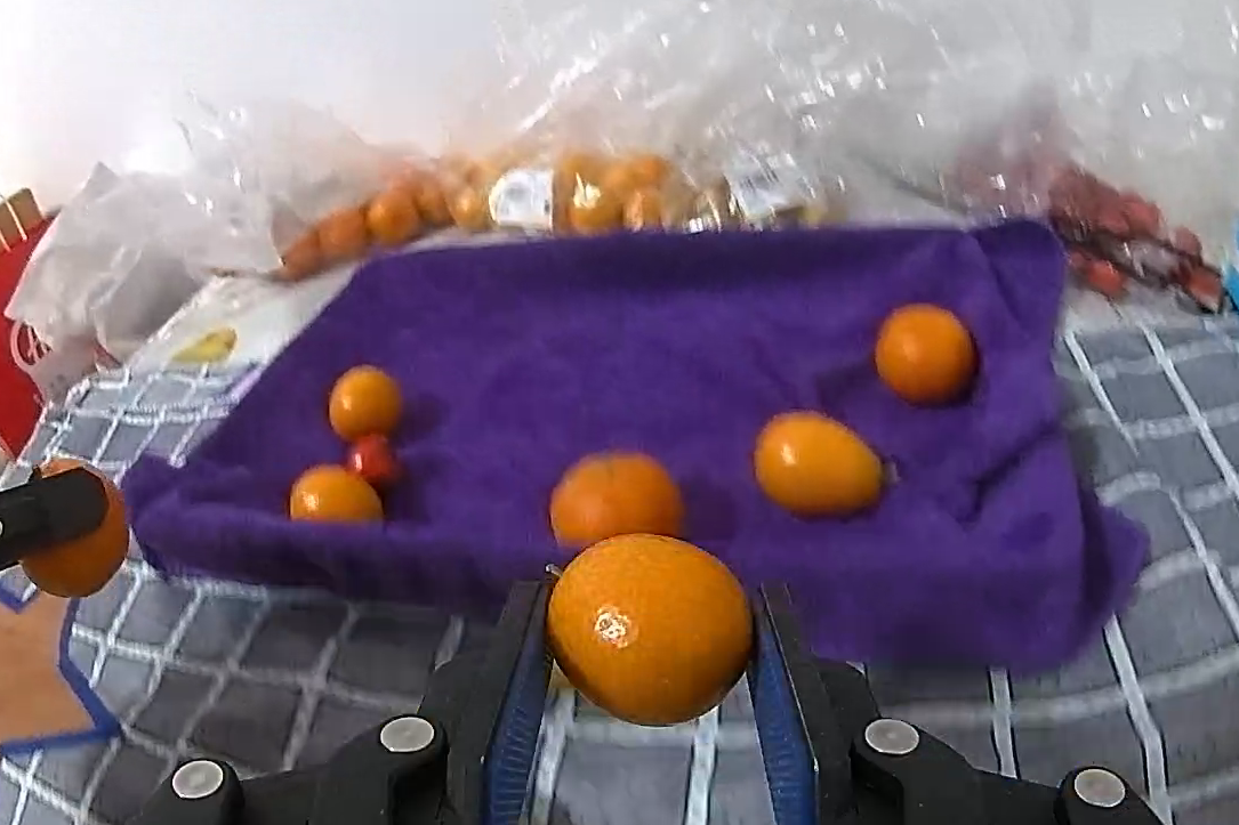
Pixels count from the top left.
Question: In comparison with the bigger orange at pixel column 645, row 617, is the small red fruit at pixel column 372, row 458 positioned left or right in the photo? Return JSON.
Answer: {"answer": "left"}

Question: In the image, should the bigger orange at pixel column 645, row 617 move up or down to reach the small red fruit at pixel column 372, row 458? Return JSON.
Answer: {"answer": "up"}

Question: Which way across the photo must the oval orange fruit at pixel column 613, row 494 be dragged so that it reaches the small red fruit at pixel column 372, row 458? Answer right or left. Return JSON.
Answer: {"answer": "left"}

Question: Is the bigger orange at pixel column 645, row 617 too wide to fit between gripper fingers opened all the way to 0.066 m? Return JSON.
Answer: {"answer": false}

